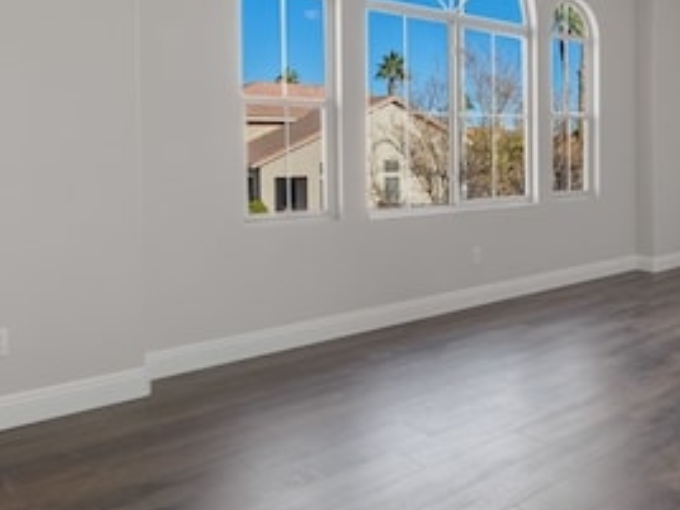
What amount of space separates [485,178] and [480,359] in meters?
1.92

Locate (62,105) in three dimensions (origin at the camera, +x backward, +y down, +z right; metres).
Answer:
(-3.68, -0.75, -1.26)

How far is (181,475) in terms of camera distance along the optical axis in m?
3.04

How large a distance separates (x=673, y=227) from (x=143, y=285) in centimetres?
483

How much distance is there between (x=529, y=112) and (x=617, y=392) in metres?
2.97

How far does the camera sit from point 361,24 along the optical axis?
15.0ft

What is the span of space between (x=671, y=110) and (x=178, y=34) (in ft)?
15.1

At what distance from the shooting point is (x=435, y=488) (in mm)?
2661

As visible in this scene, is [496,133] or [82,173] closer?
[82,173]

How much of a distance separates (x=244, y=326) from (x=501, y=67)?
2858 millimetres

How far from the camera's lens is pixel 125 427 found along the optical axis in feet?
11.8

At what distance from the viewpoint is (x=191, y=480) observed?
2981 mm

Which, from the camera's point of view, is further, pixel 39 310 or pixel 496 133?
pixel 496 133

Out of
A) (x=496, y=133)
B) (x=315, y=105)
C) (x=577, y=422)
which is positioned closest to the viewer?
(x=577, y=422)

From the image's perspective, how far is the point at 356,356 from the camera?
430cm

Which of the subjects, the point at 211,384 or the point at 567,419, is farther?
the point at 211,384

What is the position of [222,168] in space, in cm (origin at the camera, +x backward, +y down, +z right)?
(-429, -53, -64)

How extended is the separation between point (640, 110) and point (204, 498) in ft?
17.0

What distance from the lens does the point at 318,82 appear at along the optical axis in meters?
4.57

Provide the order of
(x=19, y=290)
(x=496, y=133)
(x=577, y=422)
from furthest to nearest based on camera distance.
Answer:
1. (x=496, y=133)
2. (x=19, y=290)
3. (x=577, y=422)

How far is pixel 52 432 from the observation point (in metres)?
3.66

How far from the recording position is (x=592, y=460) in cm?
269

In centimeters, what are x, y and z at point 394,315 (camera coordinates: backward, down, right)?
(-493, 41, 42)
